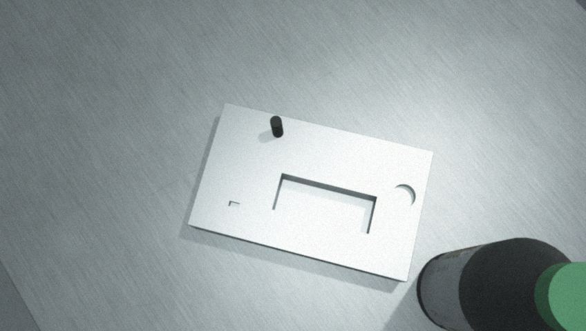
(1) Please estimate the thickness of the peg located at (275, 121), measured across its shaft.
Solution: 0.009 meters
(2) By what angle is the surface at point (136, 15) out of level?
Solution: 0°
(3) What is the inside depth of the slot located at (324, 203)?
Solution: 0.025 meters
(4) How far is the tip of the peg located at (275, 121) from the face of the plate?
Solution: 0.028 meters
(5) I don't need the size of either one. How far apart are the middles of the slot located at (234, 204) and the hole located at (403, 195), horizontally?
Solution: 0.125 meters
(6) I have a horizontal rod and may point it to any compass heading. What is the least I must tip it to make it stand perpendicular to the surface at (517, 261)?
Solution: 24°
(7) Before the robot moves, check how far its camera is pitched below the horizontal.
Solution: 77°
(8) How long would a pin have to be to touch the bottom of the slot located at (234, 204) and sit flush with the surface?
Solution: 0.008 meters
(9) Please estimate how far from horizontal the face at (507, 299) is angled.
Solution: 66°
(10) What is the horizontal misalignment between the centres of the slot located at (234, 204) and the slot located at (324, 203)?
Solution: 0.067 meters
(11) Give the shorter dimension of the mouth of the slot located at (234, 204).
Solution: 0.004 meters
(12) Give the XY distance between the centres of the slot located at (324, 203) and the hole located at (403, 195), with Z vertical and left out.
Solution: 0.058 meters
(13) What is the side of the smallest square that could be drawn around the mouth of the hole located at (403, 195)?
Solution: 0.018 meters
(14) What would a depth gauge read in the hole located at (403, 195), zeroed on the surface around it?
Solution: 0.009 meters
